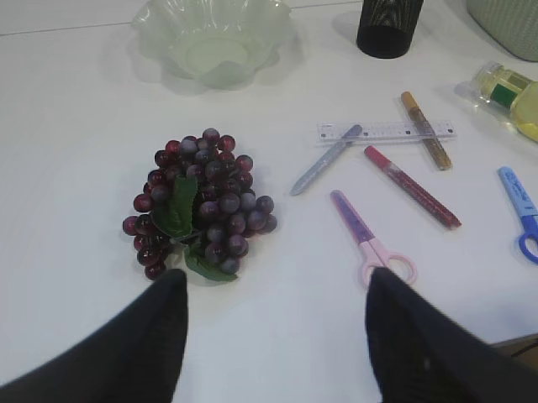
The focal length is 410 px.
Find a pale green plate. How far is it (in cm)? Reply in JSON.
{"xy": [214, 38], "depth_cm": 63.4}
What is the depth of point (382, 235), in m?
0.413
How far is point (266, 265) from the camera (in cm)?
39.1
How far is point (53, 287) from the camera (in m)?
0.377
